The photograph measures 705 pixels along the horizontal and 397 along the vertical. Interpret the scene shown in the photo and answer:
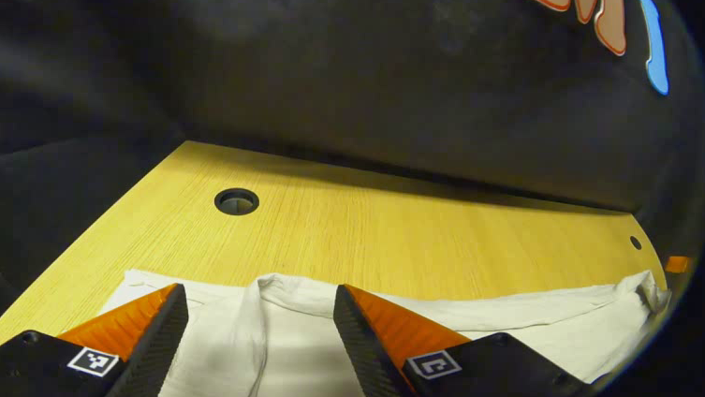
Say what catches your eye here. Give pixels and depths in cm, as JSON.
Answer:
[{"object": "white cloth trousers", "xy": [286, 375], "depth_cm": 18.0}, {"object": "big yellow wooden counter", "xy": [380, 234], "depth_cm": 34.5}]

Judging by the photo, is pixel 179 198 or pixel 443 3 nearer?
pixel 443 3

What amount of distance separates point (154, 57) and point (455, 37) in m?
0.343

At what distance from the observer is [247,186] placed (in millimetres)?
360

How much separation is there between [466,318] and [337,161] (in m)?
0.292

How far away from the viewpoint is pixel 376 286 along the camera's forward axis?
282mm

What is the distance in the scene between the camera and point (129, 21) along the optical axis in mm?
209

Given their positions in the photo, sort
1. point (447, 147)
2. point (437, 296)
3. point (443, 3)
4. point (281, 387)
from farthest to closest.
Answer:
1. point (447, 147)
2. point (437, 296)
3. point (443, 3)
4. point (281, 387)

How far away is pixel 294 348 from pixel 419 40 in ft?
1.073

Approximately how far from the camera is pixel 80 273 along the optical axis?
184 millimetres

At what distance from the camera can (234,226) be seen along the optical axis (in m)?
0.301

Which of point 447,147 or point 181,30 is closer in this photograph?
point 181,30

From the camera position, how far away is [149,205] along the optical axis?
0.288 m

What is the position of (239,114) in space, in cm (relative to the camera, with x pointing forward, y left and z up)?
(34.2, 13.9, 12.0)

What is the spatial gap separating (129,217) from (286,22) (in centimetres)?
29.3

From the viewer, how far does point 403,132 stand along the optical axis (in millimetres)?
355

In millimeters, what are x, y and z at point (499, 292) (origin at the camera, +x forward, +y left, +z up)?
(300, -175, -123)

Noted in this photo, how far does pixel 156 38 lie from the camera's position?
23.6cm
